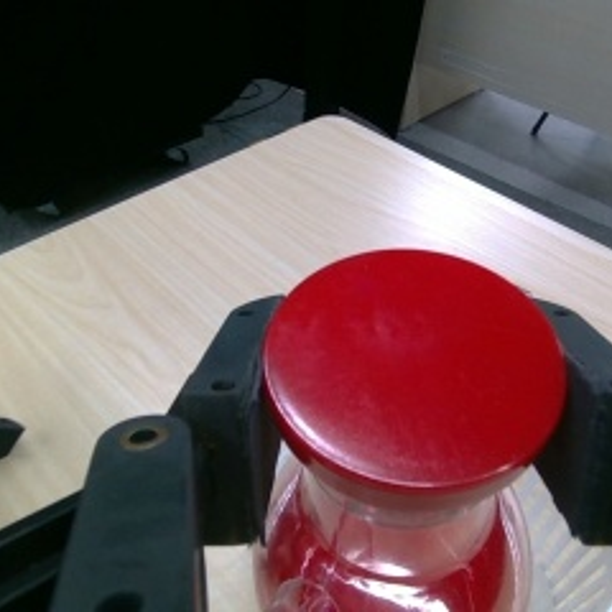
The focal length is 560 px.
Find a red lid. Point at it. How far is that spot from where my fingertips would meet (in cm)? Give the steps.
Where the fingertips would meet: at (394, 337), depth: about 11.2 cm
Red lid: at (414, 371), depth: about 6.9 cm
Forward = object depth - fingertip depth = 6.9 - 11.2 = -4.3 cm
Right of the fingertips: about -0.1 cm
Down from the fingertips: about 0.2 cm
Total distance = sqrt(forward^2 + right^2 + down^2) = sqrt((-4.3)^2 + (-0.1)^2 + 0.2^2) = 4.3 cm
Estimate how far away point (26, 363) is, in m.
0.368
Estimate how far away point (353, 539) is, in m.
0.079
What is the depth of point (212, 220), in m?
0.488
